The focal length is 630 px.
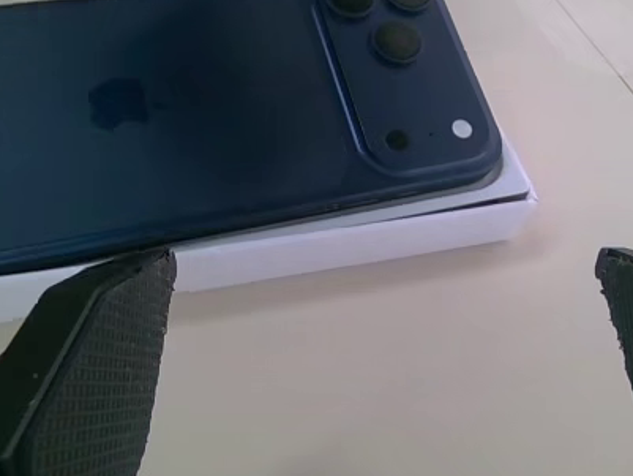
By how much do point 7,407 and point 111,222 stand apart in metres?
0.10

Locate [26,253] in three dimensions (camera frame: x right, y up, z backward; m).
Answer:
(-0.068, -0.004, -0.148)

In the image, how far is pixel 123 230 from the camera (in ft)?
0.50

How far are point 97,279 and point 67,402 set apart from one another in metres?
0.02

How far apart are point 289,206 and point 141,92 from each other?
0.176ft

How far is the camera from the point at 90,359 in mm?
69

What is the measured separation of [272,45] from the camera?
7.50 inches

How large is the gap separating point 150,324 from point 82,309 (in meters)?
0.02

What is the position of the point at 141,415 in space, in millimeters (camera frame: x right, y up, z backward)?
(-23, -23, -83)

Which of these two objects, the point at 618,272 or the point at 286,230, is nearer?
the point at 618,272

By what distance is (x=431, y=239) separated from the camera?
182 millimetres

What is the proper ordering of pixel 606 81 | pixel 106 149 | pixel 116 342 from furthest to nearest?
1. pixel 606 81
2. pixel 106 149
3. pixel 116 342

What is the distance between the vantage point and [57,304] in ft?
0.24

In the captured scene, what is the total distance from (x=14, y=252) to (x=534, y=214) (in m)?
0.15

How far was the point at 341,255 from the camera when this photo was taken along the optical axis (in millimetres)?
176

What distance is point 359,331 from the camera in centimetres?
16.6

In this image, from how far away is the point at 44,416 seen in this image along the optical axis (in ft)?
0.20

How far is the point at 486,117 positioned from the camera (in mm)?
189

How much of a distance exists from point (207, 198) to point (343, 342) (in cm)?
5.1

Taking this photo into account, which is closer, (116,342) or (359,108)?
(116,342)

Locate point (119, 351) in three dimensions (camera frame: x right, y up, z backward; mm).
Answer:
(-24, -14, -77)

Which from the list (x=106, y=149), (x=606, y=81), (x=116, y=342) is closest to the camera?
(x=116, y=342)

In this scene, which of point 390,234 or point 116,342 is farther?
point 390,234
